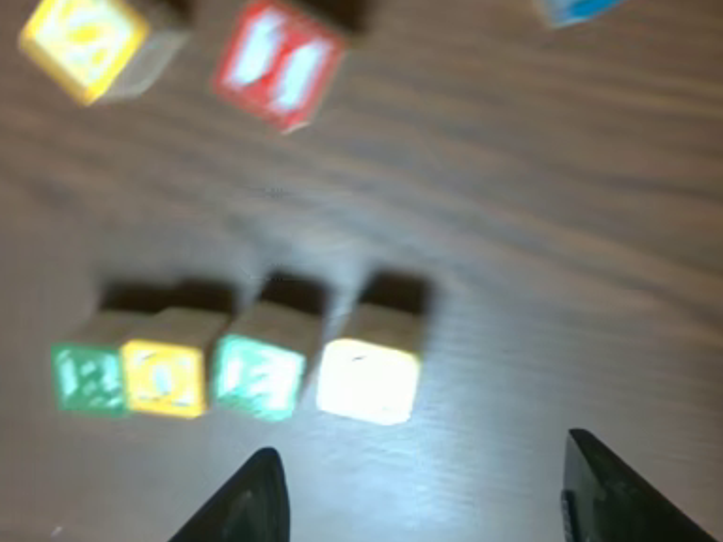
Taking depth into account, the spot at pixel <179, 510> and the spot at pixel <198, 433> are 2 in apart.
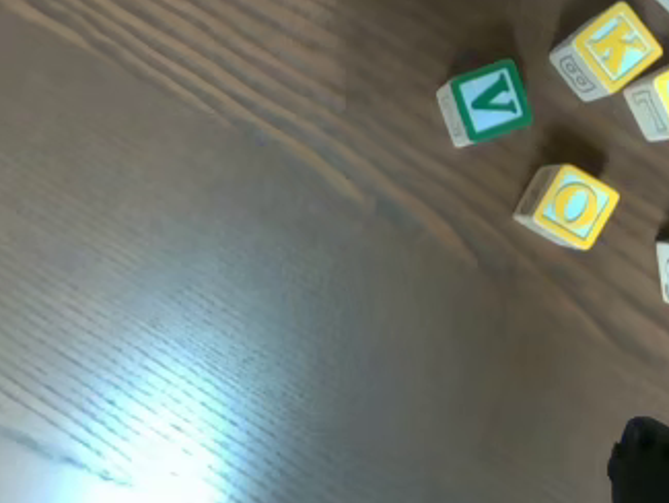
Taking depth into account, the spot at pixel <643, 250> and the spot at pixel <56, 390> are 12 in apart.
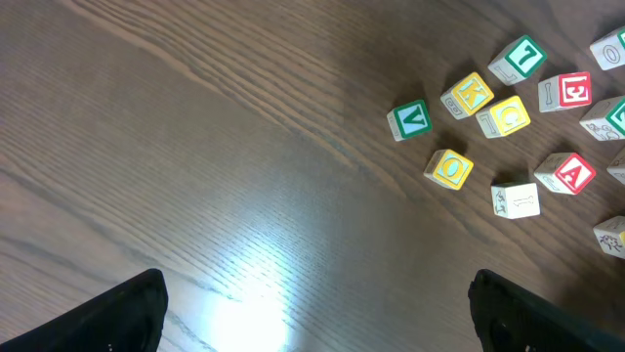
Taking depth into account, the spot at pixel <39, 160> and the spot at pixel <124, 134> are 4 in apart.
